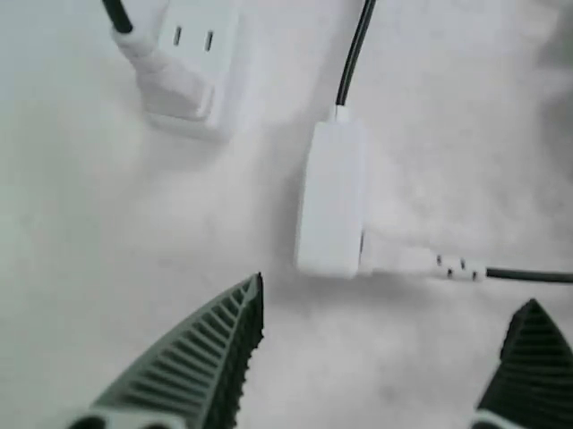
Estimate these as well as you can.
How far is point (332, 256) from point (500, 133)? Measure in m. Number only.
Answer: 0.078
Depth estimate for point (243, 326), please. Measure in m. Number only.
Answer: 0.104
Of point (243, 293) and point (122, 88), which has the smaller depth?
Answer: point (243, 293)
i need the depth for point (500, 133)
Measure in m. Number only.
Answer: 0.148
From where this photo was taken, how far away is point (76, 42)? Measure in m. Number only.
Answer: 0.170
Who's closer to the camera, point (147, 277) or point (332, 256)?
Answer: point (332, 256)
What's the as-the-crow-flies distance from point (243, 326) to point (243, 293)? Measure in m. Number only.
Answer: 0.011
Please give distance of point (147, 277) from point (122, 88). Measure in m. Number only.
Answer: 0.078
